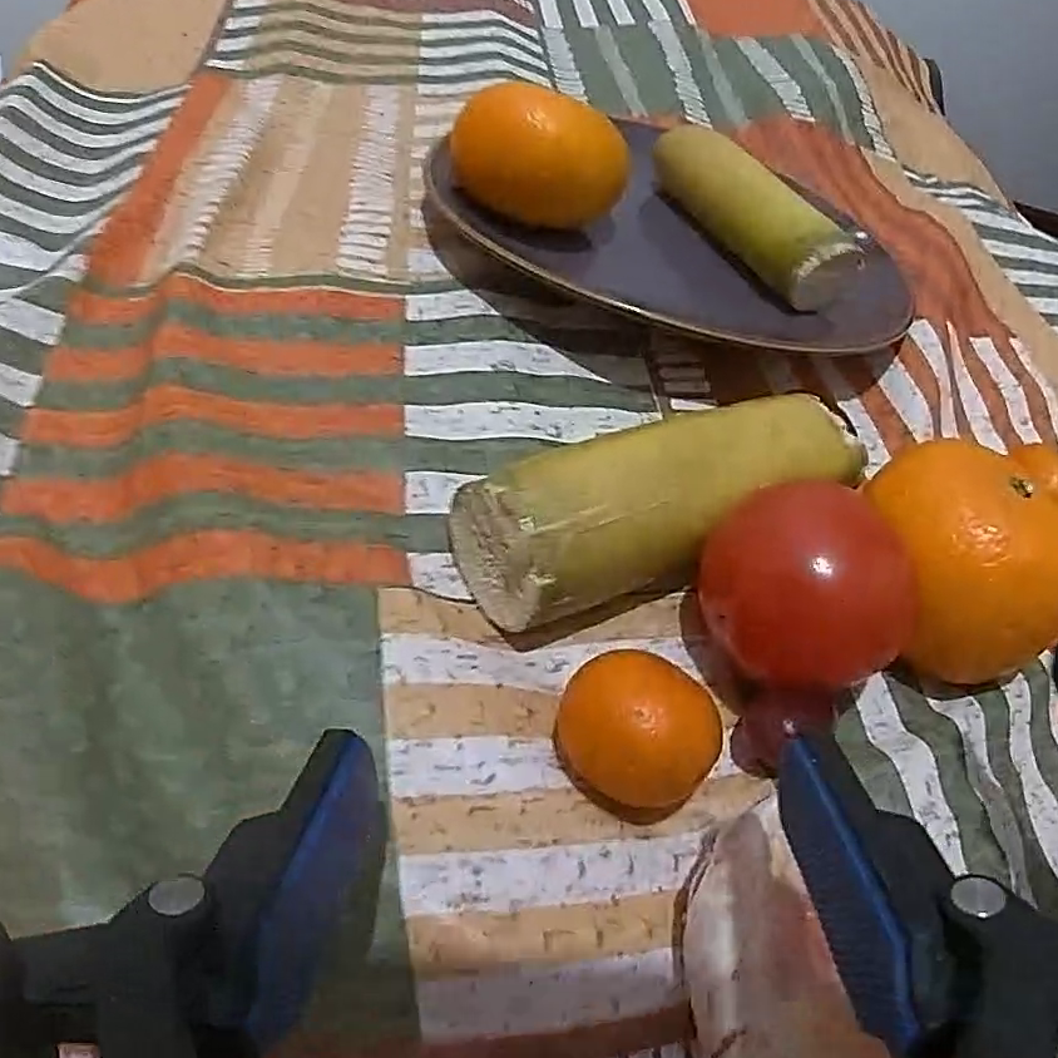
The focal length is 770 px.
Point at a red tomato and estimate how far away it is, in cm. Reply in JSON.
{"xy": [805, 583], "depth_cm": 15.1}
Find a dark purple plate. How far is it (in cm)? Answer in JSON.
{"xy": [644, 261], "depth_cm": 26.9}
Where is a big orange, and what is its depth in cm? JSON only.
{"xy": [987, 538], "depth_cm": 16.6}
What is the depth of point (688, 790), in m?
0.146
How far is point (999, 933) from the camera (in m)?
0.063
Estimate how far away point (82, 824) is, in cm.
11.6
